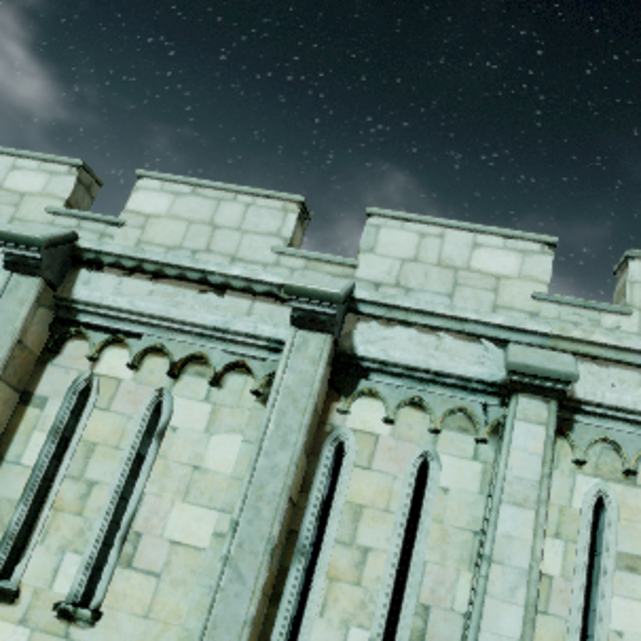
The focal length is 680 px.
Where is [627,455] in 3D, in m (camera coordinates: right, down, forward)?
(3.35, 1.49, 7.13)

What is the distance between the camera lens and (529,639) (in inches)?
245

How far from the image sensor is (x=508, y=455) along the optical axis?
7052 mm

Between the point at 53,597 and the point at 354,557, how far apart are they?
10.6ft

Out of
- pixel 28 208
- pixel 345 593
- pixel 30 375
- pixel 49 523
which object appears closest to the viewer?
pixel 345 593

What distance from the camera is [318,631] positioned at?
6.81m

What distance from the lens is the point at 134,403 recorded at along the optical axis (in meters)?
8.19

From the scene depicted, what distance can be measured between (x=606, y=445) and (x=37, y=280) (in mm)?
6921

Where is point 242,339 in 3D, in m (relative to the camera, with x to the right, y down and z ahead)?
(-0.91, 0.25, 8.19)

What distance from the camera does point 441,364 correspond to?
7.66 meters

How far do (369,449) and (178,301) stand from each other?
2.98 m

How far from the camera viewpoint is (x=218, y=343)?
8.31 m

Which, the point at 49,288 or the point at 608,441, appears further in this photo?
the point at 49,288

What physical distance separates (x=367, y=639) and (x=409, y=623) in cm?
46

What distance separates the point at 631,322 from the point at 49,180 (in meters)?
7.78

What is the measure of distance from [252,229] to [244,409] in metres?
2.37

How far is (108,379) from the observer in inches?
329

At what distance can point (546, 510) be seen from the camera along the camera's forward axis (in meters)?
6.81

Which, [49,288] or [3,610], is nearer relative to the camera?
[3,610]

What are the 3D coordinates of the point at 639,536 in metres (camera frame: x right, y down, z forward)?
(3.36, 2.28, 6.84)

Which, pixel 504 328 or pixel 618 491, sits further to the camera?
pixel 504 328

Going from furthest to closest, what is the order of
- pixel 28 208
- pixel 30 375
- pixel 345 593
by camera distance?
pixel 28 208
pixel 30 375
pixel 345 593

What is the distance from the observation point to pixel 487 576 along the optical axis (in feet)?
21.4
